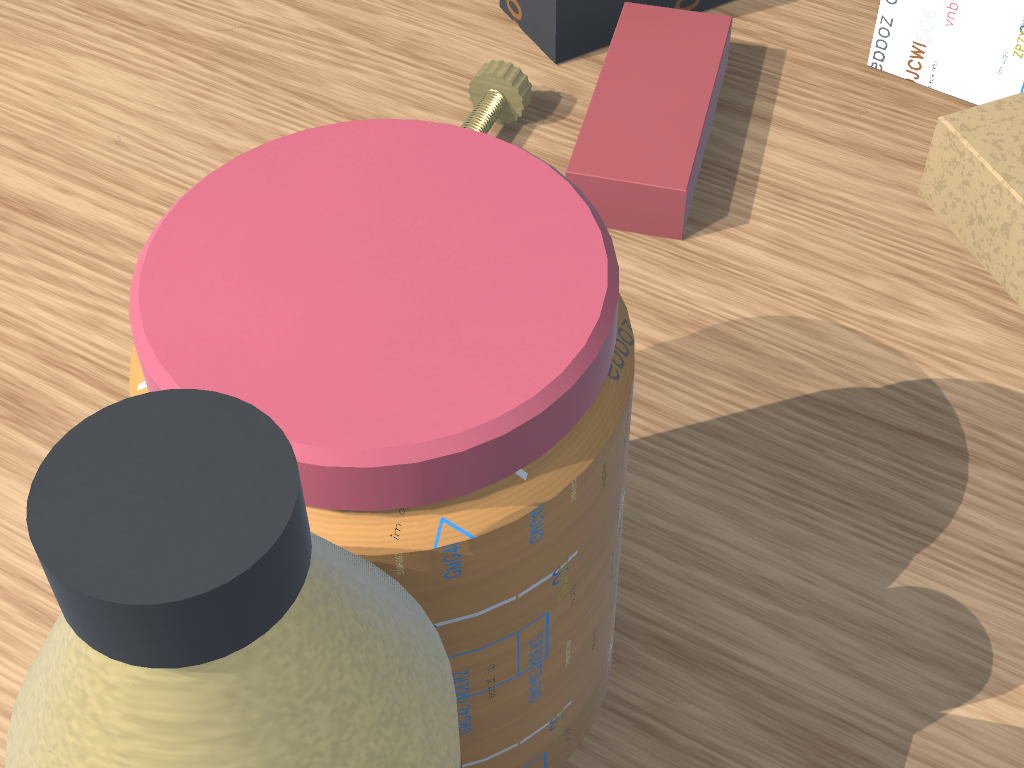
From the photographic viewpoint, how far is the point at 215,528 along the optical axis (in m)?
0.161

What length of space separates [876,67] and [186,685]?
380mm

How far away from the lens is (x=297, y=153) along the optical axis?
0.881ft

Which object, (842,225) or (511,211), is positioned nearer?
(511,211)

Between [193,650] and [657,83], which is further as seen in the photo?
[657,83]

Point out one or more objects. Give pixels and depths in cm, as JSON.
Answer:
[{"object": "jar", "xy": [425, 389], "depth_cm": 23.1}]

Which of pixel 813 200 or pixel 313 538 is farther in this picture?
pixel 813 200

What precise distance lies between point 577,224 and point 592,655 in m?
0.094

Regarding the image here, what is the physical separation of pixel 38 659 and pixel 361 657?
4.5 cm

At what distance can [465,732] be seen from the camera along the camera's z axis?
283 mm

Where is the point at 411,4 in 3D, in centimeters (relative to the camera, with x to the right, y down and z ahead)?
(-3.5, -13.2, 51.5)

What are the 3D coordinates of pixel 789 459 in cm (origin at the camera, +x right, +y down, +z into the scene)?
(7.1, 1.9, 38.1)

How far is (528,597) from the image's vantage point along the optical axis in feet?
0.848

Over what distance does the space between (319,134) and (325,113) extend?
0.686 ft

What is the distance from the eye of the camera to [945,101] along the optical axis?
47.7 centimetres

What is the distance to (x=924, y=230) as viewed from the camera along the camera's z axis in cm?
43.7

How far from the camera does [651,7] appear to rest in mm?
479

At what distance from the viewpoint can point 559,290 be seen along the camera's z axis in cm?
24.5
